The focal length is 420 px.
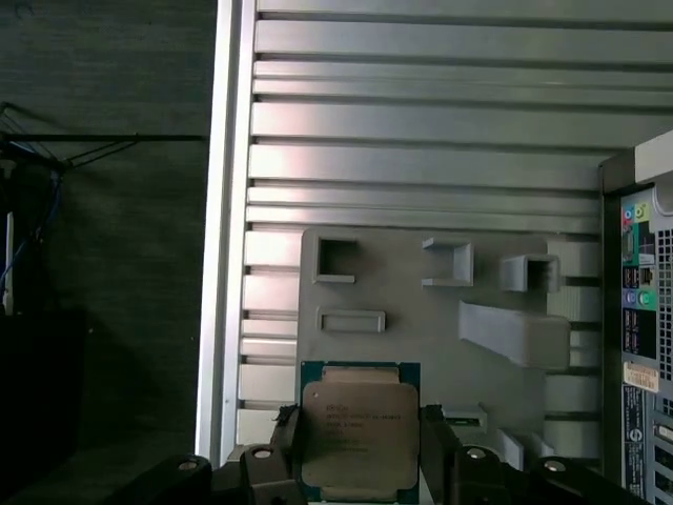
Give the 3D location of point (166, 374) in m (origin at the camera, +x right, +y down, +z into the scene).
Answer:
(-0.487, 0.340, 1.206)

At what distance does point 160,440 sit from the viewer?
1.197m

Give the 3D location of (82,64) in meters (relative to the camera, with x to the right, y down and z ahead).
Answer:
(-0.783, -0.597, 1.283)

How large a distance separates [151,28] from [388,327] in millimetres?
1346

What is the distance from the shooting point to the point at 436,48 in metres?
0.385

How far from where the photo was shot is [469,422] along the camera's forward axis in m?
0.338

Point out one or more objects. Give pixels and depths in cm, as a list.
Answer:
- grey plastic fixture [421, 305]: 36.6 cm
- cpu [360, 429]: 14.9 cm

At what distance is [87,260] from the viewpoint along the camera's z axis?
1.233 meters

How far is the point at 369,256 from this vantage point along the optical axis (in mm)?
370

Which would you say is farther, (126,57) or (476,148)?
(126,57)

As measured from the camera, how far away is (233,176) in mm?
382

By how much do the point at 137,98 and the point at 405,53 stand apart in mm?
1149

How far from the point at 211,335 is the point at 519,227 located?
29.3 centimetres

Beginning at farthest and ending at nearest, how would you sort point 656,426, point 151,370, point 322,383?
point 151,370
point 656,426
point 322,383

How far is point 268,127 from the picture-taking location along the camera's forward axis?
0.384 m

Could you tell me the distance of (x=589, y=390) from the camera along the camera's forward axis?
14.42 inches

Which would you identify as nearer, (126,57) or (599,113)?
(599,113)

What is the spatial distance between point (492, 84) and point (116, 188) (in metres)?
1.180
